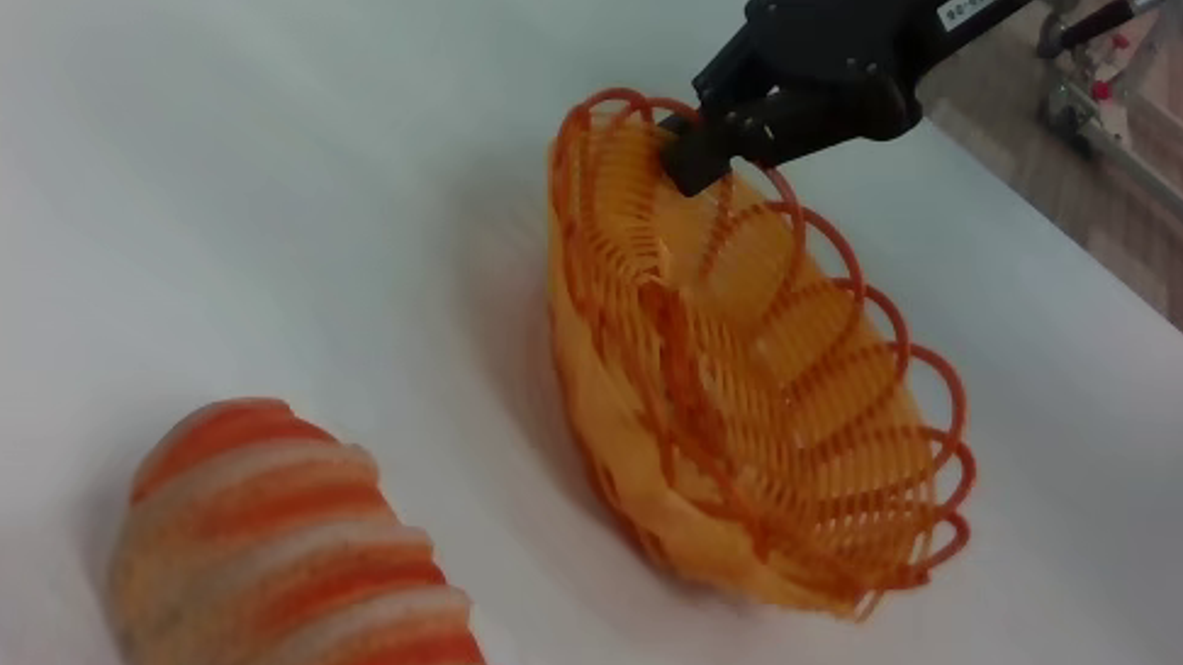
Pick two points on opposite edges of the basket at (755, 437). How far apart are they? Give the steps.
Actual size: about 14.6 cm
Opposite edges: (551, 167), (905, 588)
Size in pixels = sqrt((905 - 551)^2 + (588 - 167)^2) = 550 px
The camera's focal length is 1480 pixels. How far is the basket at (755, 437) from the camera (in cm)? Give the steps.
Depth = focal length * actual size / size in pixels = 1480 * 14.6 / 550 = 39.3 cm
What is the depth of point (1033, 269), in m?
0.71
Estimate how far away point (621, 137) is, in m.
0.45
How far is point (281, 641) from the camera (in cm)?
26.0
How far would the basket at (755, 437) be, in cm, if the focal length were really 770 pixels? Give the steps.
Depth = focal length * actual size / size in pixels = 770 * 14.6 / 550 = 20.4 cm
